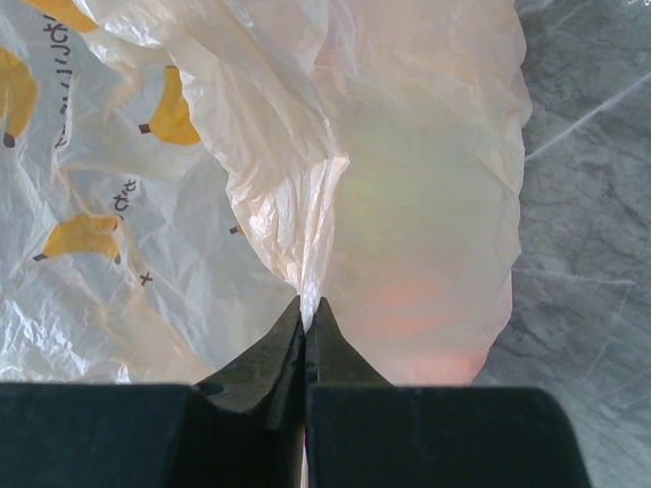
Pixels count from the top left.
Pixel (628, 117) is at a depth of 210 millimeters.
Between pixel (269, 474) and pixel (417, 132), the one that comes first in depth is pixel (269, 474).
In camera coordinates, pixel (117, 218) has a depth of 240 millimeters.
